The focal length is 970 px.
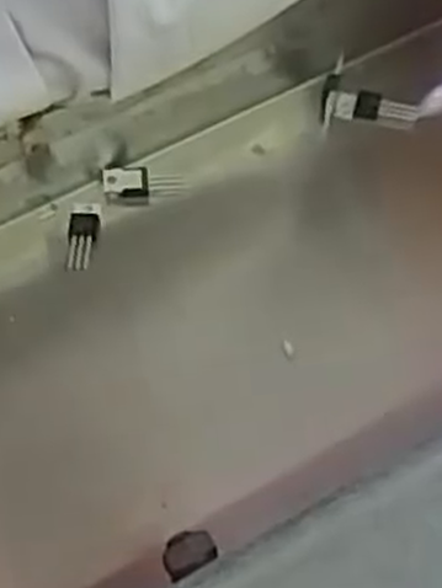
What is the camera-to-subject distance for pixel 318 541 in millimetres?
214

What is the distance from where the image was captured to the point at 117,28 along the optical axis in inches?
10.12

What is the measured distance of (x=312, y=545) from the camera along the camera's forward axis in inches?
8.43

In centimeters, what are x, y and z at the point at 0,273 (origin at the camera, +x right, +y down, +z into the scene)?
(-7.9, -0.7, 34.6)

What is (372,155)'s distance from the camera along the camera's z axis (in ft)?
1.53

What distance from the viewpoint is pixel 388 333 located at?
1.522ft

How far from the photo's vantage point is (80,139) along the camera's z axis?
1.067 feet

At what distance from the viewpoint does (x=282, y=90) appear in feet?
1.23

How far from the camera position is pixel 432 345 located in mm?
455

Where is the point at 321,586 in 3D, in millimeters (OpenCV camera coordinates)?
(22, 63, 209)

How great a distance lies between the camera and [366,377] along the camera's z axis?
1.527 feet
